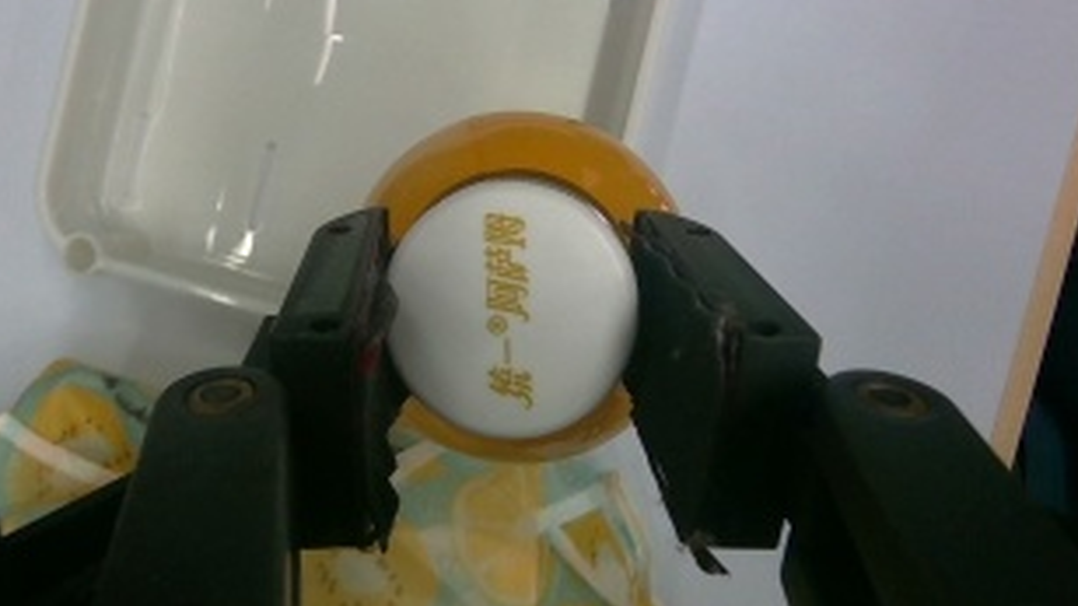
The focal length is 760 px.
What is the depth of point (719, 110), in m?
0.29
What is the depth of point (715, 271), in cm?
8.6
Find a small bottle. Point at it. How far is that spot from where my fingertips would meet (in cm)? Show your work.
Where the fingertips would meet: at (505, 299), depth: about 11.4 cm
Small bottle: at (516, 194), depth: about 9.2 cm
Ahead = object depth - fingertip depth = 9.2 - 11.4 = -2.2 cm
Right of the fingertips: about 0.0 cm
Down from the fingertips: about -1.4 cm
Straight-line distance = sqrt(ahead^2 + right^2 + down^2) = sqrt((-2.2)^2 + 0.0^2 + (-1.4)^2) = 2.6 cm
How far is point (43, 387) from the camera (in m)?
0.27
